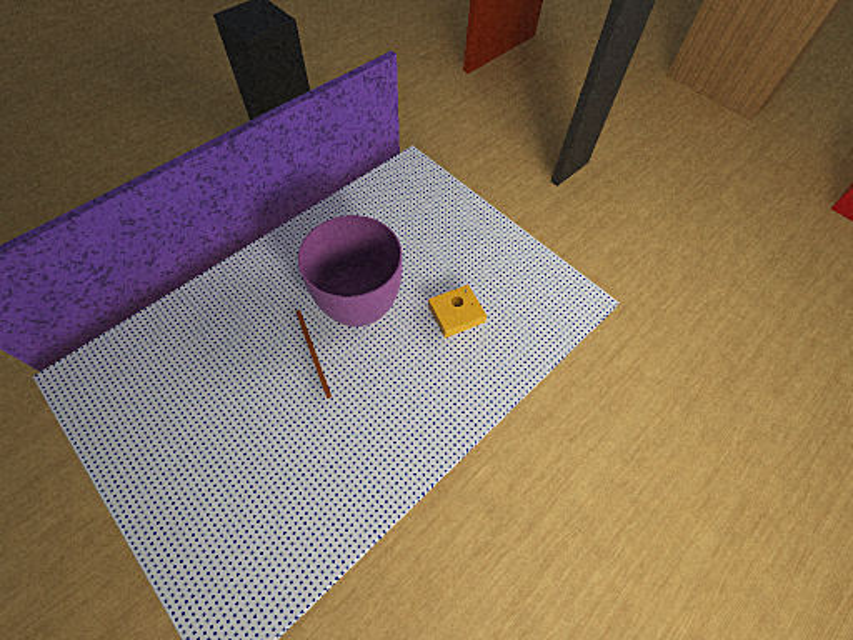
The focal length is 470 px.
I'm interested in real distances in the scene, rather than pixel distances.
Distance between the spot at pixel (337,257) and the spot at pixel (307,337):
18.6 centimeters
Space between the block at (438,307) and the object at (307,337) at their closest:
24.7 centimeters
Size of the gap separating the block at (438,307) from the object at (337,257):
6.3 centimeters
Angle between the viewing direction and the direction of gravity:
30 deg
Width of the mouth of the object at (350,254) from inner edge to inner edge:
18.5 centimeters
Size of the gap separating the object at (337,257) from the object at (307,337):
3.9 centimeters
